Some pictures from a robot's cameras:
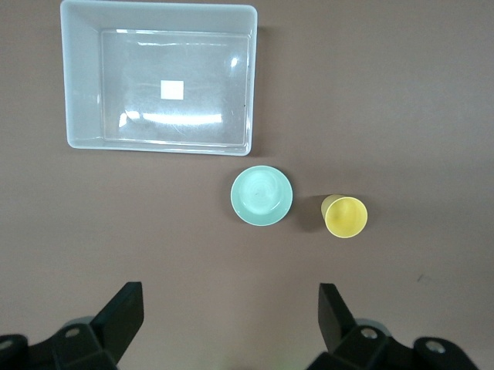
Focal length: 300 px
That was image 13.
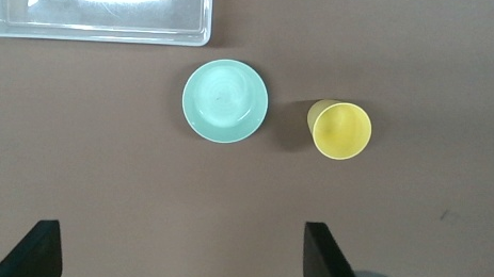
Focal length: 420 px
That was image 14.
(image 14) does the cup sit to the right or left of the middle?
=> right
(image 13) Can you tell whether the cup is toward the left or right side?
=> right
